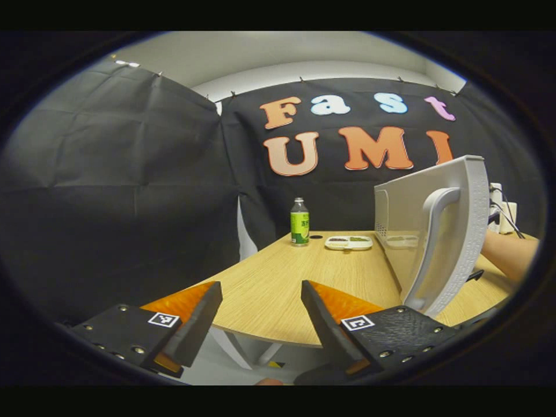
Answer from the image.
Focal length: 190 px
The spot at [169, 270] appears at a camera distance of 643 mm.
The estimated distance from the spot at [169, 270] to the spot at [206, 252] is 246 mm.
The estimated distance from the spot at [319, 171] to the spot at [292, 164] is 159 mm.
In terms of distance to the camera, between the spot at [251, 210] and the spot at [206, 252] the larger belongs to the spot at [251, 210].
